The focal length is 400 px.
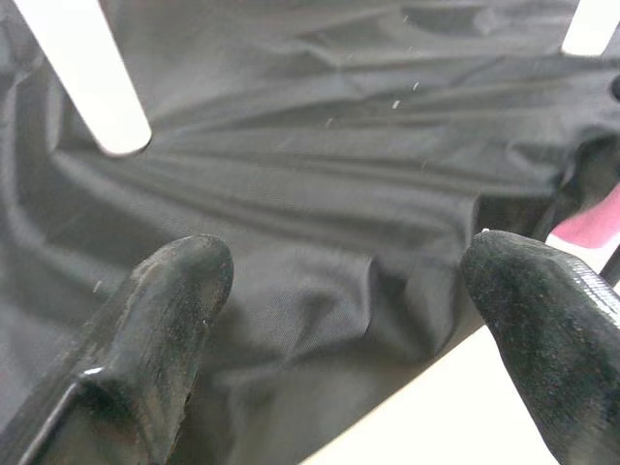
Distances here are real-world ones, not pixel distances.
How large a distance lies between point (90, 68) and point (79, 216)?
6.6cm

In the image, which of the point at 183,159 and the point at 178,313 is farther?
the point at 183,159

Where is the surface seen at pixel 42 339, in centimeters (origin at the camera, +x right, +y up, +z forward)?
(-8.1, -3.3, 11.6)

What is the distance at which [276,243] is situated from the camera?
0.15m

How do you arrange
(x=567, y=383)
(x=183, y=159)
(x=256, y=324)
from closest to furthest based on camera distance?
(x=567, y=383) < (x=256, y=324) < (x=183, y=159)

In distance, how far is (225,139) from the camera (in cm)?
19.2

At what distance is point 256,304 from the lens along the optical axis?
136mm

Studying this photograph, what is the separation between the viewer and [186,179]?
173mm

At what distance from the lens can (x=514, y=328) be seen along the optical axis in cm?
8.0

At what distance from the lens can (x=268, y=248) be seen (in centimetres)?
14.7

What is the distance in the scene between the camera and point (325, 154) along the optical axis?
0.607 ft

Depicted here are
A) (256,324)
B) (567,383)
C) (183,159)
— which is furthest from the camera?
(183,159)

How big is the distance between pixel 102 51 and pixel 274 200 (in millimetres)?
100

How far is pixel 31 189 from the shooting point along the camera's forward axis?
0.17m

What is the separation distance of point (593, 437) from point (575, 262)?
30mm

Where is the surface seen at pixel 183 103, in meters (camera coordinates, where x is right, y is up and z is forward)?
(-0.069, 0.067, 0.208)

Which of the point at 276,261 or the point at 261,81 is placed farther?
the point at 261,81

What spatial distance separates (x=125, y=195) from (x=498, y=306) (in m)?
0.14

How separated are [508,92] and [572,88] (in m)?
0.04

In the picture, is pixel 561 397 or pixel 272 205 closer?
pixel 561 397

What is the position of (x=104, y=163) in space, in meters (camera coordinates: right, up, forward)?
(-0.096, 0.030, 0.180)

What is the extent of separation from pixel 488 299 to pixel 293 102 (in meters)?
0.15

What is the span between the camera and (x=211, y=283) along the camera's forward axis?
0.09 metres
